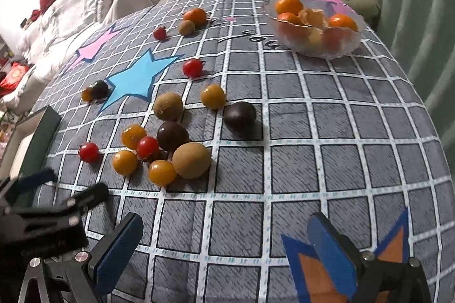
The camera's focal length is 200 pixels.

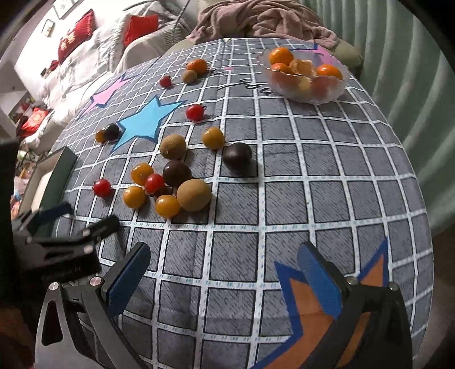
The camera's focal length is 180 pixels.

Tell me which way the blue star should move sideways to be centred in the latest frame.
Right.

